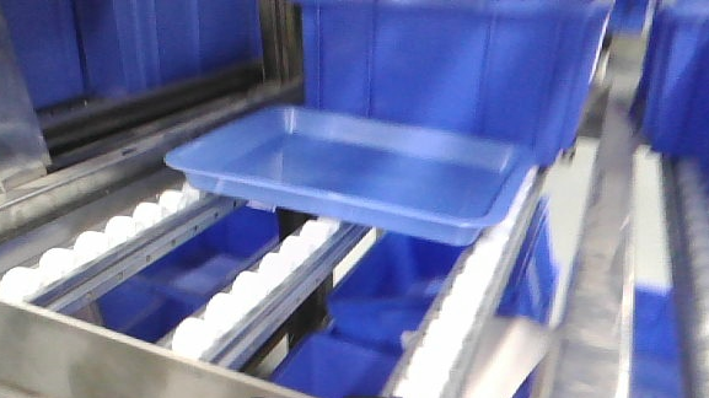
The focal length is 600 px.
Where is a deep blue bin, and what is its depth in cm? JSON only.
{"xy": [499, 68], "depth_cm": 66.5}
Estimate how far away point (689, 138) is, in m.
0.729
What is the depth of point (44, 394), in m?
0.415
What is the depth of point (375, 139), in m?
0.736
